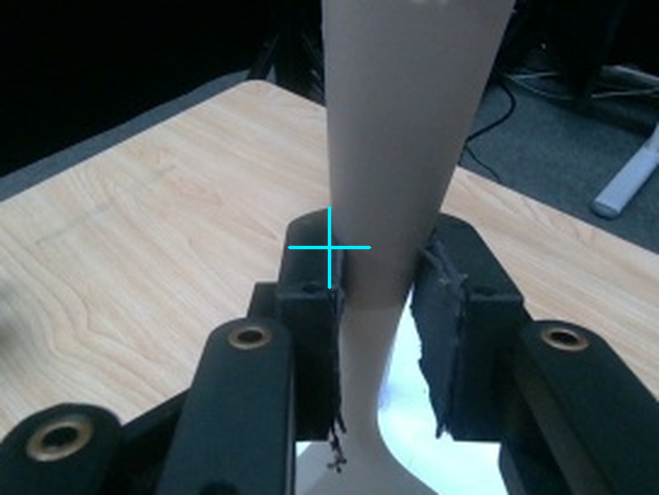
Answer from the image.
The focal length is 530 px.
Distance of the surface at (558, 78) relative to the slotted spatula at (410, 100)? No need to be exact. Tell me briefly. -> roughly 202 centimetres
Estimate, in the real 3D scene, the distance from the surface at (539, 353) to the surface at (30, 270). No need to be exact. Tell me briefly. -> I'd say 46 centimetres.
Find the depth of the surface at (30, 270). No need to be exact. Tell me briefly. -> 43 centimetres.
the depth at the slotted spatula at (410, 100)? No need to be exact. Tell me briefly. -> Around 6 centimetres.
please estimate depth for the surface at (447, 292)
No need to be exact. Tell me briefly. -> Roughly 8 centimetres from the viewpoint.
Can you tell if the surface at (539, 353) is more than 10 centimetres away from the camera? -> No
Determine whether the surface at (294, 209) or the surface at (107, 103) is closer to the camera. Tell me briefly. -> The surface at (294, 209) is closer to the camera.
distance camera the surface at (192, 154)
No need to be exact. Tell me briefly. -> The surface at (192, 154) sits about 55 centimetres away.
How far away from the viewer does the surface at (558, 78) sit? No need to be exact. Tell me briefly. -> About 183 centimetres from the camera.
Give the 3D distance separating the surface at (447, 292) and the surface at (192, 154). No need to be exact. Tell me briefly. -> approx 51 centimetres
